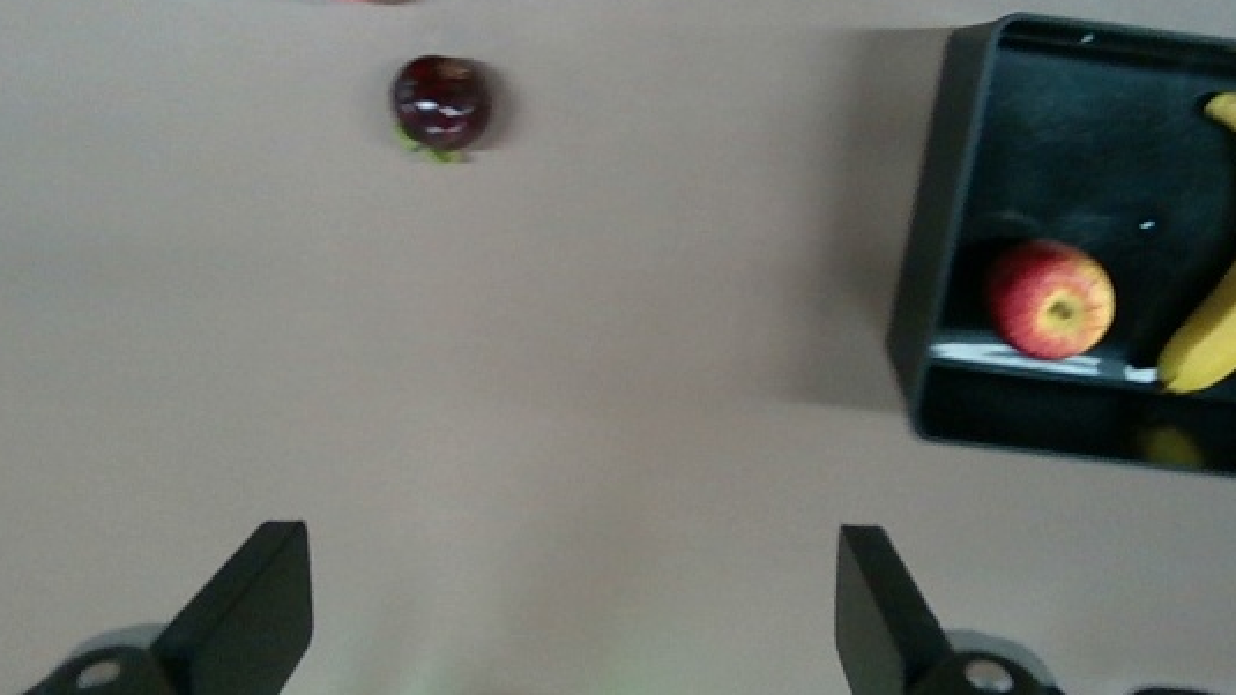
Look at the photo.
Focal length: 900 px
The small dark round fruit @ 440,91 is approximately 0.06 metres in width.
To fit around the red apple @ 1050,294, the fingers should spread 0.07 metres.
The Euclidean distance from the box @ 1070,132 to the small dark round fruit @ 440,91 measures 0.39 metres.
